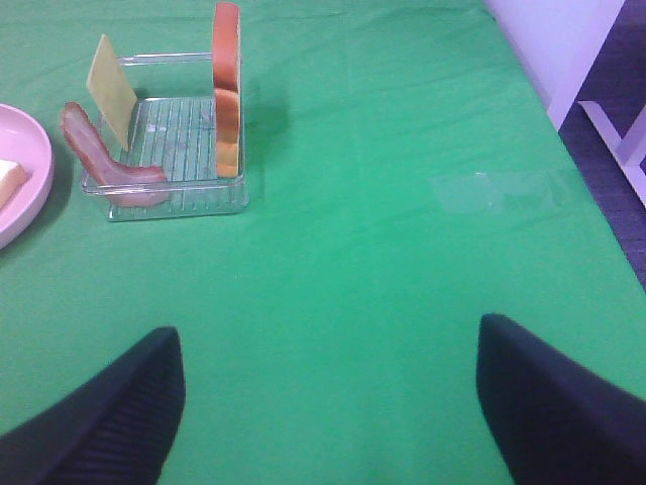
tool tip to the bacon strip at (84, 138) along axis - 32 centimetres
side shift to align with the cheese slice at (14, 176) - 27 centimetres to the left
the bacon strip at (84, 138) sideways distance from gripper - 19 centimetres to the left
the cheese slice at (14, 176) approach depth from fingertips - 35 centimetres
